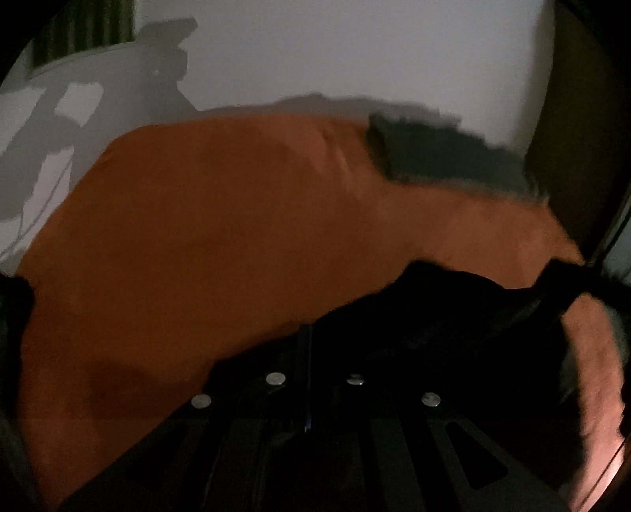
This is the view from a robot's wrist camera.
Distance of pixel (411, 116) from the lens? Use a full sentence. Pixel (411, 116) has a depth from the camera of 71.4cm.
